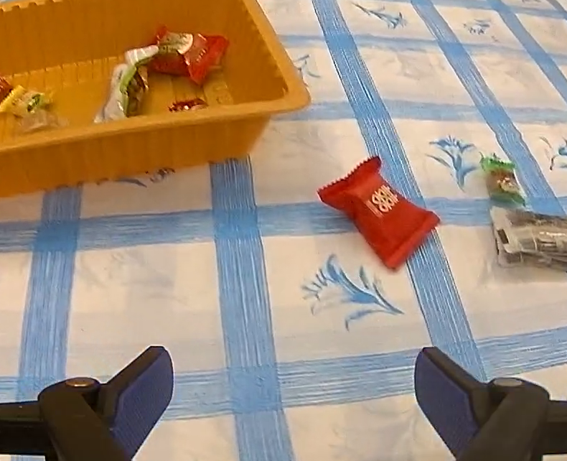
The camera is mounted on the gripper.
Depth estimate for the spot at <477, 198>, please. Use inches. Reply in plain English.
Answer:
The camera is 15.0 in from the spot at <477, 198>.
Does the spot at <197, 347> appear deeper in the image than the spot at <158, 181>? (yes/no)
Answer:
No.
How much is the distance from the spot at <477, 198> to the spot at <484, 317>? Use inches. Reply in plain English.
Answer:
I get 4.1 in.
How far away from the viewer does the spot at <443, 150> sit? Use inches. Reply in plain English.
Answer:
The spot at <443, 150> sits about 16.2 in away.
Is the spot at <517, 144> at a shallower depth than the spot at <484, 317>? (yes/no)
Answer:
No.
Estimate the camera's range to the spot at <499, 233>. Use inches. Reply in plain English.
Answer:
Approximately 13.4 in.
The spot at <197, 347> from the spot at <158, 181>, distance? Use inches. Reply in plain English.
Answer:
I'd say 5.1 in.
